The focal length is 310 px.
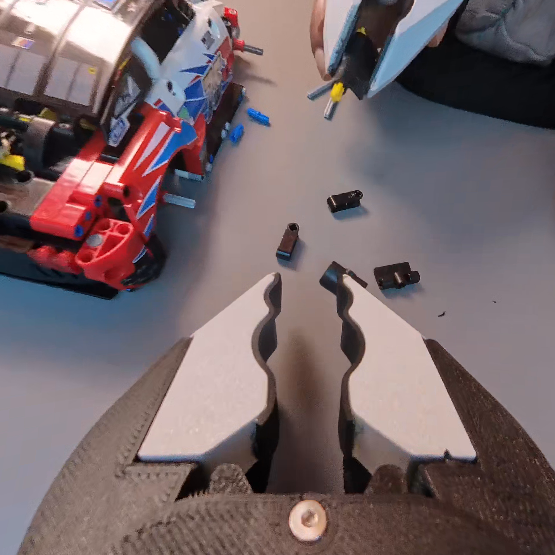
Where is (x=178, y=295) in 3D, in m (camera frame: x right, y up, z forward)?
(-0.051, -0.011, 0.171)

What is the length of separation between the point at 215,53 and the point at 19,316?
0.605 feet

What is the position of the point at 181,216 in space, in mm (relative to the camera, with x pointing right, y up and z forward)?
(-55, 35, 196)

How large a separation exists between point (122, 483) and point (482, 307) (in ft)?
0.639

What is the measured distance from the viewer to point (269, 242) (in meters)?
0.191

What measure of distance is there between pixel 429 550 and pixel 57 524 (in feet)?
0.199

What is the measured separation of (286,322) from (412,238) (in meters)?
0.102

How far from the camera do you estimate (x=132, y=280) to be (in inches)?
6.14

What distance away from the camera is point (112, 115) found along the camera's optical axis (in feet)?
0.485

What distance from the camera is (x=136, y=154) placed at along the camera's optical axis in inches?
6.02

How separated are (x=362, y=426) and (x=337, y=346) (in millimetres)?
97

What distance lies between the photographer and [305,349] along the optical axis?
159 mm

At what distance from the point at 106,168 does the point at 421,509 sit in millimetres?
162

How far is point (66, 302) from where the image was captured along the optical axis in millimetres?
166

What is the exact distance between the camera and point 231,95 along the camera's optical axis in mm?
241

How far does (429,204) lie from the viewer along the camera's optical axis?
21.4 centimetres

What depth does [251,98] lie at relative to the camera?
0.832 feet

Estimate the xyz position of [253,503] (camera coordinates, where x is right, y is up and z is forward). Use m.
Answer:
(-0.004, -0.038, 0.049)
